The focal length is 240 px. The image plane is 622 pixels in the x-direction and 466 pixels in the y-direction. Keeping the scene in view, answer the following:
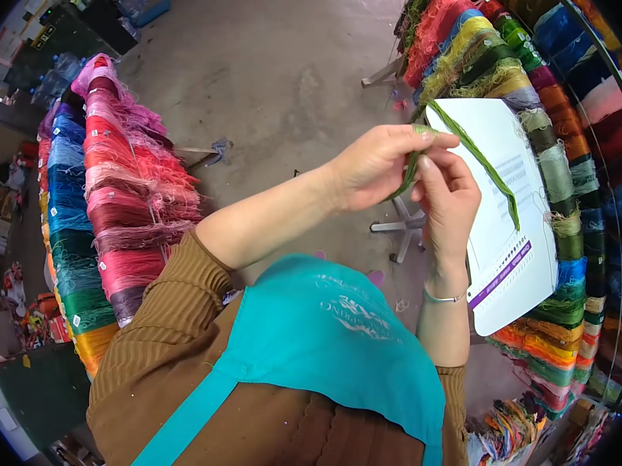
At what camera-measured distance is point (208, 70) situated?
1.43m

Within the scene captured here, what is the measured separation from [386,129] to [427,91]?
833 millimetres

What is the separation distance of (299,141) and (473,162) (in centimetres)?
112.5

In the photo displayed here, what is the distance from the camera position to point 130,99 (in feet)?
1.96

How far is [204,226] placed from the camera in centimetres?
29.2

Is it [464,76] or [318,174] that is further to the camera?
[464,76]

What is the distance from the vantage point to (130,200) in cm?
49.6

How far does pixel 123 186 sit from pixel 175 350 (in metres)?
0.54

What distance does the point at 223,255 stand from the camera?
28.5 cm

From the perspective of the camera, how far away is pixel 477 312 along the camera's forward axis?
43.1cm

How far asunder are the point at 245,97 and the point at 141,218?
1.28 metres

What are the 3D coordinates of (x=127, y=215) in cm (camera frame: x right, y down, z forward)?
(-47.8, -4.2, 49.0)

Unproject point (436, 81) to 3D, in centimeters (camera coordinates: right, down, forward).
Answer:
(48.9, -58.0, 69.2)

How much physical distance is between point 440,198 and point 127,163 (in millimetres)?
754

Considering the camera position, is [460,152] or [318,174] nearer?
[318,174]

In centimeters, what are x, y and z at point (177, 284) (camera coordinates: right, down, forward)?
(-15.2, 5.9, 23.9)

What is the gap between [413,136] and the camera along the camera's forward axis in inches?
7.97

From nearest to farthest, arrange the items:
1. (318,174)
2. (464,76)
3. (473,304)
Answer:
(318,174)
(473,304)
(464,76)

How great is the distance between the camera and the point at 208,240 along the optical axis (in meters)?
0.28

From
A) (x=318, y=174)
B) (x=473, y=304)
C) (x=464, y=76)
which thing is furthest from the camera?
(x=464, y=76)

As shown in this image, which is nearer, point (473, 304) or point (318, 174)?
point (318, 174)

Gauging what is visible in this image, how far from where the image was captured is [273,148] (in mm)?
1415

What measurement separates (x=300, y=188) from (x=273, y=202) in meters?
0.04
